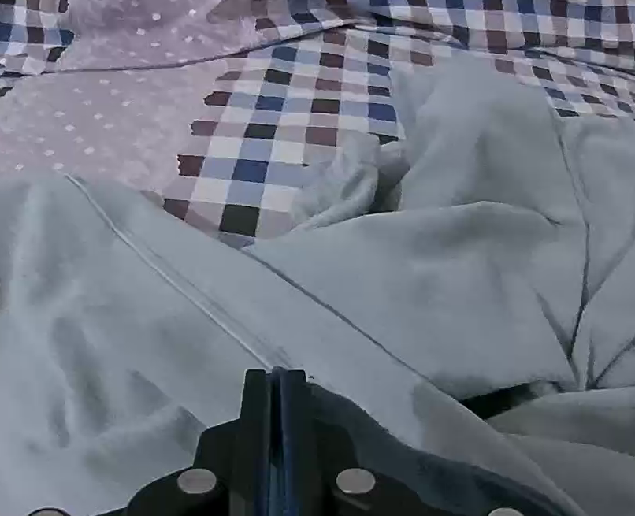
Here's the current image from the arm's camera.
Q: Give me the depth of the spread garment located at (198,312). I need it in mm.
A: 215
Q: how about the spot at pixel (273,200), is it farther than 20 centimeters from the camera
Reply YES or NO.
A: YES
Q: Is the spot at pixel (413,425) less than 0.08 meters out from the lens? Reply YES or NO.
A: NO
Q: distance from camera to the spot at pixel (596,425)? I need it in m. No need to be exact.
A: 0.18
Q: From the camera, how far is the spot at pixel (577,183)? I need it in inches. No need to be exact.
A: 11
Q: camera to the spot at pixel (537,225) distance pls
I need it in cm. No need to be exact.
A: 25
